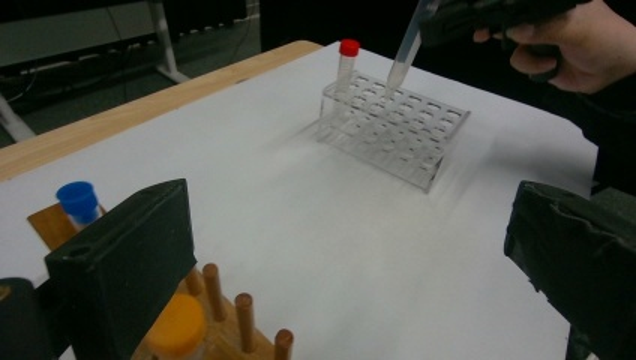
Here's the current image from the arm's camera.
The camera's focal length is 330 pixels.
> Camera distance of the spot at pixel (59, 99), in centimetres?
Somewhere near 159.2 centimetres.
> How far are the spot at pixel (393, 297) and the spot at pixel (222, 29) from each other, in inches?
Looks like 105.7 inches.
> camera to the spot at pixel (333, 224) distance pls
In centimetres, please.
Around 32.3 centimetres.
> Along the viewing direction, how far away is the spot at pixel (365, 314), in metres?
0.257 metres.
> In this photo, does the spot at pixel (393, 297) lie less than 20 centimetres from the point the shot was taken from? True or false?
False.
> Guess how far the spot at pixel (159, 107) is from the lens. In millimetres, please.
Looks like 493 millimetres.
